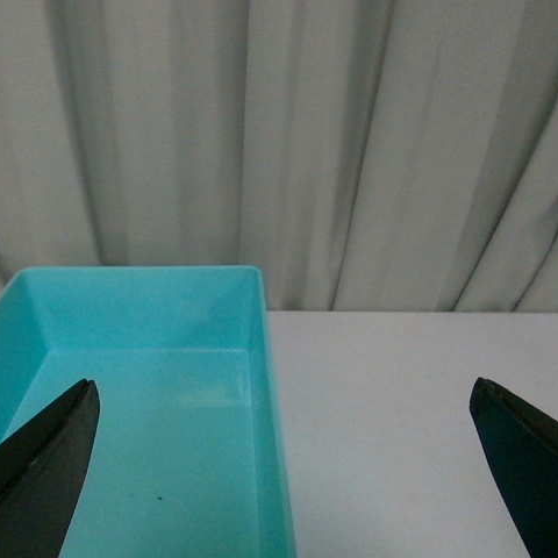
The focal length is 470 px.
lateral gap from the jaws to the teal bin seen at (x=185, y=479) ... 0.05 m left
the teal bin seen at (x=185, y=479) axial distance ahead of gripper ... 0.17 m
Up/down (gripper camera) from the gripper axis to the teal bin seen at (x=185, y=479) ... Down
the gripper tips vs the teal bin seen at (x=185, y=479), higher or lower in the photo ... Higher
